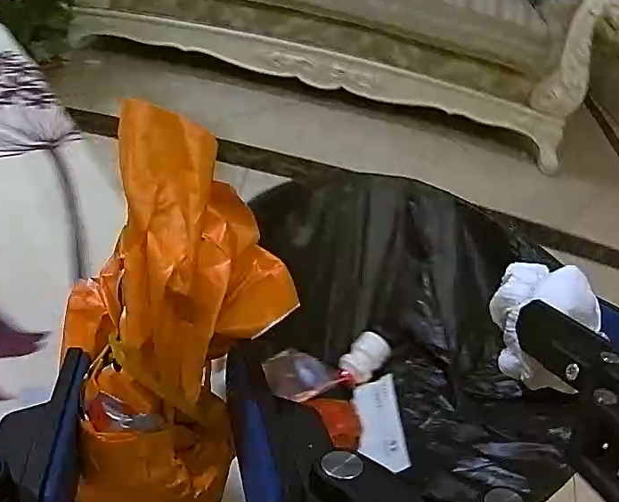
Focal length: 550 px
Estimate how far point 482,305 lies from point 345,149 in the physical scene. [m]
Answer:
1.100
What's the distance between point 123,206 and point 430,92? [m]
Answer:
1.471
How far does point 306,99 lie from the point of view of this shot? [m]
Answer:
1.620
